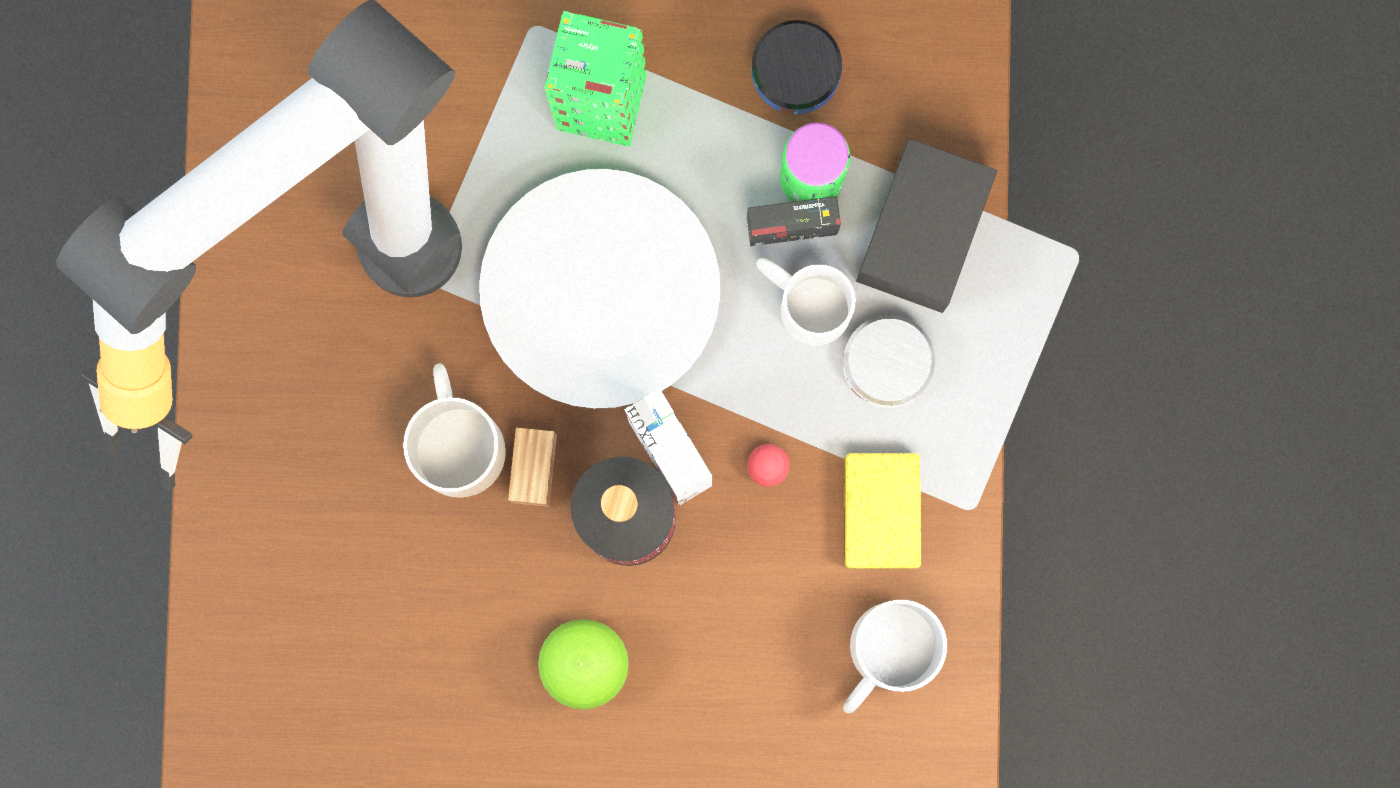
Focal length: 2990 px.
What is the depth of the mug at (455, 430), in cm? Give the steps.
Physical size ~ 8.6 cm
Edge pixels: (412, 470), (480, 409)
Size in the image = sqrt((480 - 412)**2 + (470 - 409)**2) = 91 px
Depth = focal length * physical size / size in the image = 2990 * 8.6 / 91 = 282.6 cm
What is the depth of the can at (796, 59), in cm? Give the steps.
Physical size ~ 8.9 cm
Edge pixels: (796, 20), (796, 114)
Size in the image = 114 - 20 = 94 px
Depth = focal length * physical size / size in the image = 2990 * 8.9 / 94 = 283.1 cm
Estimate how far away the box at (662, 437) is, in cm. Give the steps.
Physical size ~ 9.8 cm
Edge pixels: (640, 399), (697, 494)
Size in the image = sqrt((697 - 640)**2 + (494 - 399)**2) = 111 px
Depth = focal length * physical size / size in the image = 2990 * 9.8 / 111 = 264.0 cm
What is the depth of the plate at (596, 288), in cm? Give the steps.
Physical size ~ 22.4 cm
Edge pixels: (480, 288), (719, 288)
Size in the image = 719 - 480 = 239 px
Depth = focal length * physical size / size in the image = 2990 * 22.4 / 239 = 280.2 cm
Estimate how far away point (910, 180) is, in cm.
274.6
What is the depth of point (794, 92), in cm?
279.7
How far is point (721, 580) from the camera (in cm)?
279.4
